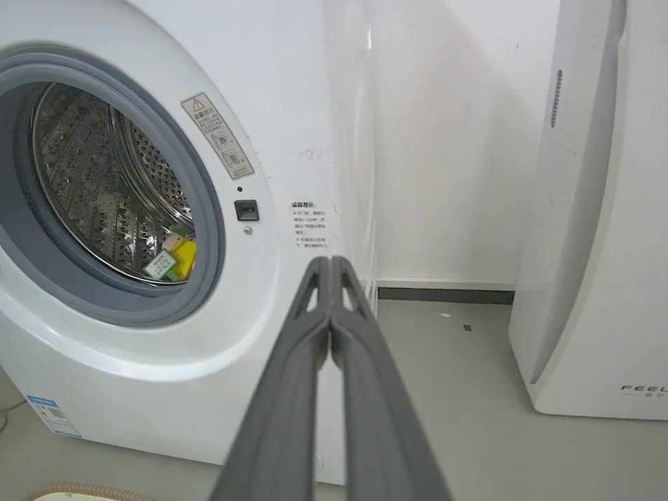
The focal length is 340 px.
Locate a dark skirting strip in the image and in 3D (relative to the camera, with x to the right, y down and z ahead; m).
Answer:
(444, 293), at (0.291, 0.114, 0.906)

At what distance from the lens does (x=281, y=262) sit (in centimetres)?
34.1

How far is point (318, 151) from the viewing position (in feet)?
0.93

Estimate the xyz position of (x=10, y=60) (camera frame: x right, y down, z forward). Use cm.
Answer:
(-31.5, -18.5, 30.7)

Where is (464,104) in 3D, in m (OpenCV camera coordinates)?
(0.265, -0.299, 0.696)

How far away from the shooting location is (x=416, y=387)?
70.9 cm

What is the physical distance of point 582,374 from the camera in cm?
55.7

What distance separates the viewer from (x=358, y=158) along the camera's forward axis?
17.42 inches

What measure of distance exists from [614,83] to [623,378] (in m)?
0.45

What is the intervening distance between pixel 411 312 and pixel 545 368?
0.35m

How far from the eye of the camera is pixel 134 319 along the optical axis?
1.467 ft

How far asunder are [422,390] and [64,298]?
0.65 metres

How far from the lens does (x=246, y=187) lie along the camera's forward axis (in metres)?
0.33

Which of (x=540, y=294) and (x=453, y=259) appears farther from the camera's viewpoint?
(x=453, y=259)

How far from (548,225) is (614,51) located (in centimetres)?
25.3

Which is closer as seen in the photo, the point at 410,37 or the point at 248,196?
the point at 248,196

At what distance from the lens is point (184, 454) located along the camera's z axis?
57.6cm

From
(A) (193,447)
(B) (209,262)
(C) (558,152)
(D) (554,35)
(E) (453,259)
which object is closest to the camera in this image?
(B) (209,262)
